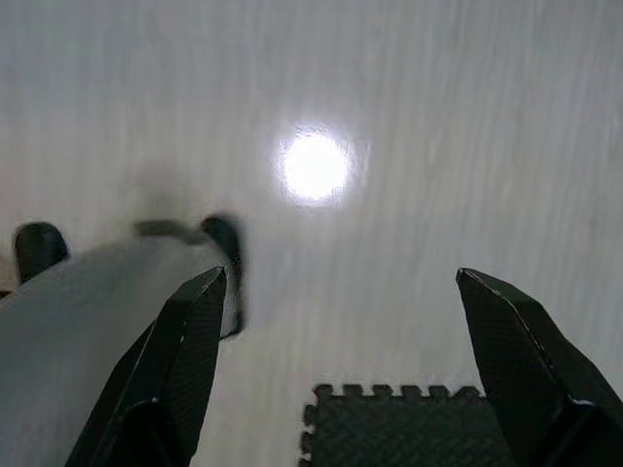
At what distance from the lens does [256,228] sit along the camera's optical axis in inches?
25.13

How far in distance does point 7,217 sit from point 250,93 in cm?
41.4

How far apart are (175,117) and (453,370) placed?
0.64 metres

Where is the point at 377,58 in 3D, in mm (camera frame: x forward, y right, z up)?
(630, 106, 271)

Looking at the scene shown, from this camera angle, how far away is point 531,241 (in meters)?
0.69

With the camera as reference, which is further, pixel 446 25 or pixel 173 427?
pixel 446 25

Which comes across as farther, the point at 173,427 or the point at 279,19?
the point at 279,19

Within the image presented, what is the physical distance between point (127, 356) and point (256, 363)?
621mm

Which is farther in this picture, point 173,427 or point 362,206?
point 362,206

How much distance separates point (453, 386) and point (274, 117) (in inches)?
22.31

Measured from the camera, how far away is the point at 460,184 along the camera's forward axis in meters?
0.67

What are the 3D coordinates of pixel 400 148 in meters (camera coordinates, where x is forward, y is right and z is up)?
(0.650, 0.148, 0.131)

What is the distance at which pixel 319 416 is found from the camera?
66.6 centimetres

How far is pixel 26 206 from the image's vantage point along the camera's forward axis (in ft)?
1.96

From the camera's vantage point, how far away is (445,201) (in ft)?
2.19

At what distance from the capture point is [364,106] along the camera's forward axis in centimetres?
63.6

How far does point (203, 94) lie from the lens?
0.60 meters

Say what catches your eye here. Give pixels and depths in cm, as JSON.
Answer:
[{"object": "dark foam mat", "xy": [399, 429], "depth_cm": 68.8}]
